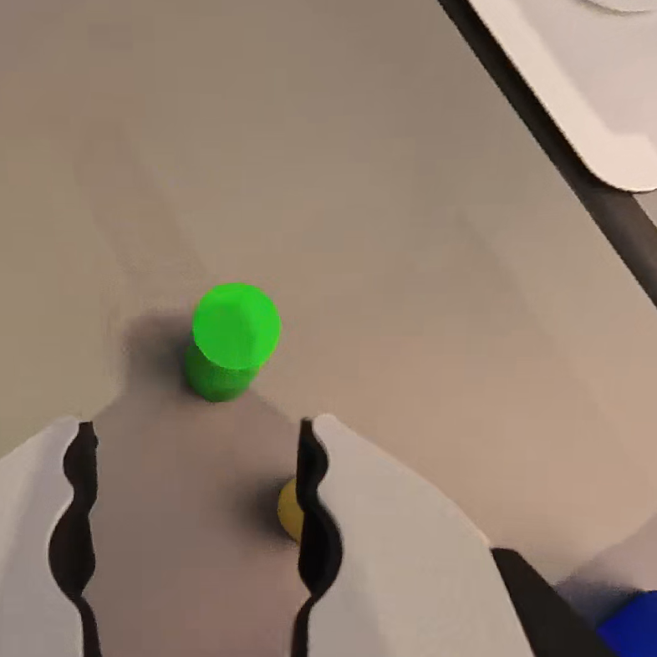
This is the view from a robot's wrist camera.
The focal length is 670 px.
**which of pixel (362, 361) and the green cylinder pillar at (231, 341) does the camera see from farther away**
Pixel (362, 361)

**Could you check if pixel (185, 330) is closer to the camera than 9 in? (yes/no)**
No

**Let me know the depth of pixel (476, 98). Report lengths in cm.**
36.2 cm

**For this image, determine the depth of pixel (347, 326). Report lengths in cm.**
31.3 cm

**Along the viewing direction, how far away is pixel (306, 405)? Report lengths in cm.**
29.7 cm

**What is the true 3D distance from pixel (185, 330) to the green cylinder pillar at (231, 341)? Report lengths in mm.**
65 mm

